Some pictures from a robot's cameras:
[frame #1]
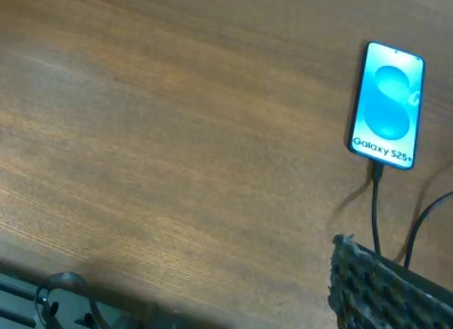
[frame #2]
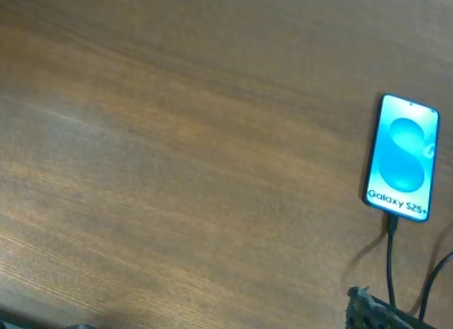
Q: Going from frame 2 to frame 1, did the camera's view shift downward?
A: yes
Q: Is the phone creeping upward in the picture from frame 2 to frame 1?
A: yes
